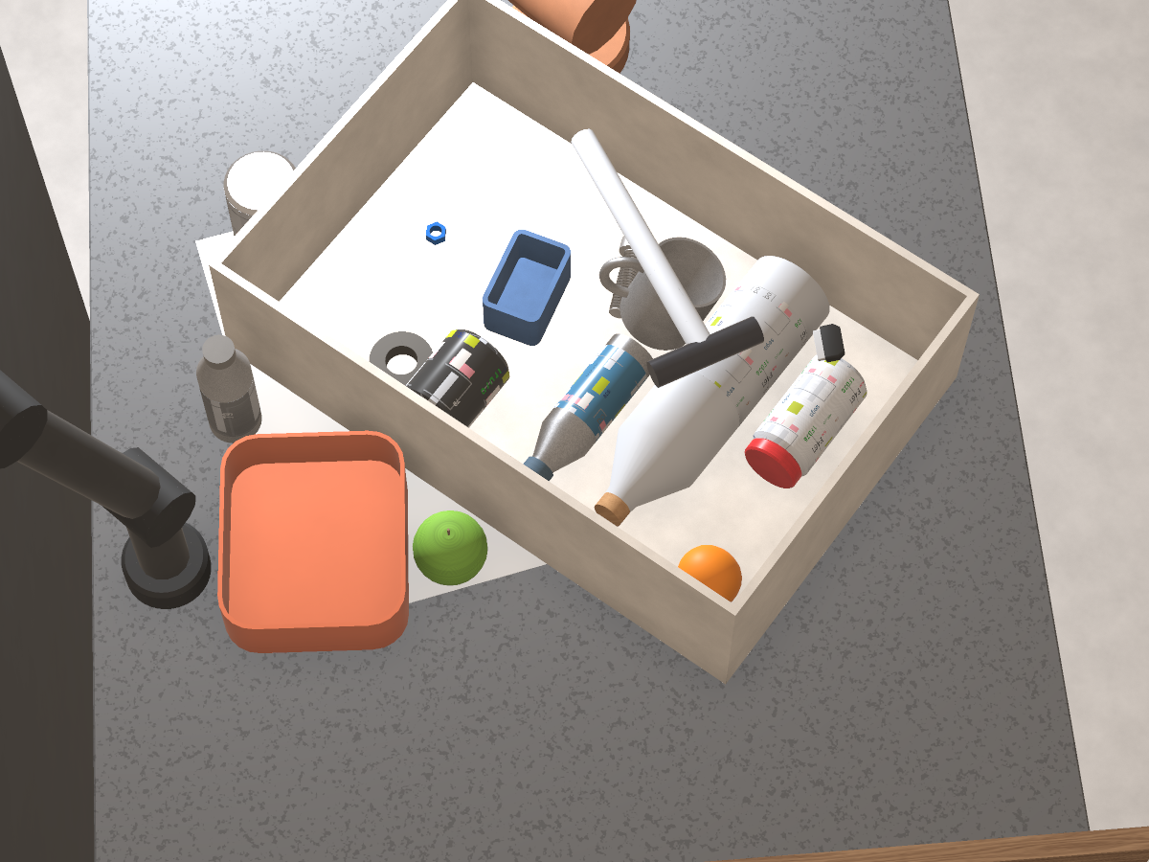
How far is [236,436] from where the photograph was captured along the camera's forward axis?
271.0 cm

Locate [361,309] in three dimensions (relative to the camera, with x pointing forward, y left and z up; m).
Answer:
(2.785, 0.213, 0.121)

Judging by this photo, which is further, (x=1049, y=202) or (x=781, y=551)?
(x=1049, y=202)

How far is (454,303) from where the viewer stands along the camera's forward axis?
2.789m

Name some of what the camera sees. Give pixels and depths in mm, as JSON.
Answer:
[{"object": "bin", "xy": [313, 542], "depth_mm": 2675}, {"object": "bottle", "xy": [590, 405], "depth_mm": 2682}]

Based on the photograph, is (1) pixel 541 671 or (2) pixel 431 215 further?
(2) pixel 431 215

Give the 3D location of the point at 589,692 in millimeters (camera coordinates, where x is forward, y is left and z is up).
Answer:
(2612, -14, -245)

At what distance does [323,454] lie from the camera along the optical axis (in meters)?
2.697

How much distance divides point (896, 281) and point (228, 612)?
2.326 feet

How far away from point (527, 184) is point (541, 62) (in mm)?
137

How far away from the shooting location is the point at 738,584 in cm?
261.2

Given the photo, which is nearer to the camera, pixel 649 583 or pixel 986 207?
pixel 649 583

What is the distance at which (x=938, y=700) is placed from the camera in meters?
2.609

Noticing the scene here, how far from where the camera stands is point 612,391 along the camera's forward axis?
269.2 cm

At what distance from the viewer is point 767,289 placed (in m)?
2.695

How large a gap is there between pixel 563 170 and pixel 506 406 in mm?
276

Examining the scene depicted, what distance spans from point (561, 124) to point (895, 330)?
1.336ft

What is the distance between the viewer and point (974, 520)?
8.825 feet
